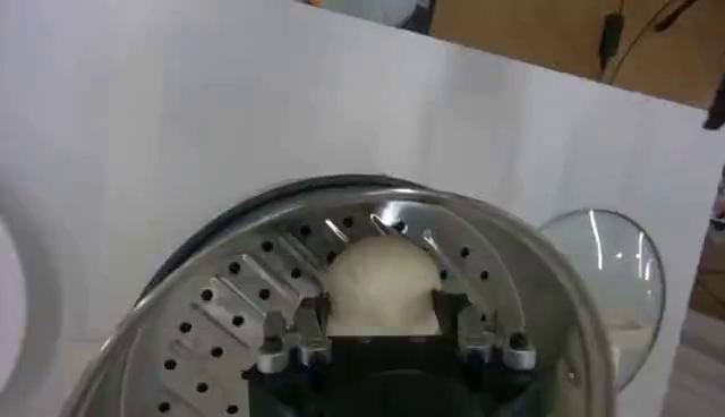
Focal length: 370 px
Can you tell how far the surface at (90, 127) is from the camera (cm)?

31.6 cm

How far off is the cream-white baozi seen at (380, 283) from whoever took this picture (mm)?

197 mm

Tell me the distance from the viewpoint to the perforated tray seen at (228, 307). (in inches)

8.8 in

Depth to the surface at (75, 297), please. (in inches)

13.0 in

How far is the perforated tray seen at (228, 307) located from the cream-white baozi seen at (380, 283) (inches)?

3.8 in

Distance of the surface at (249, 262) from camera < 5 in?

Nope

